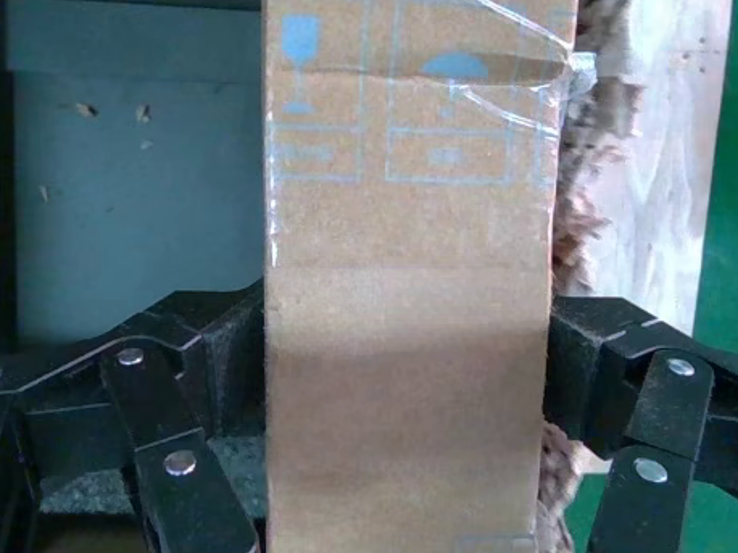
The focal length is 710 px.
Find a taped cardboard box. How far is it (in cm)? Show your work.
Pixel: (414, 165)
Edges: (267, 208), (550, 220)
Span in pixels = sqrt((550 - 267)^2 + (220 - 208)^2) = 283 px
Physical span ≈ 5.0 cm
Distance = focal length * physical span / span in pixels = 710 * 5.0 / 283 = 12.5 cm
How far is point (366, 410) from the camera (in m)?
0.130
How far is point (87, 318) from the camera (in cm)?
43.5
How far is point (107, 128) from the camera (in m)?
0.413
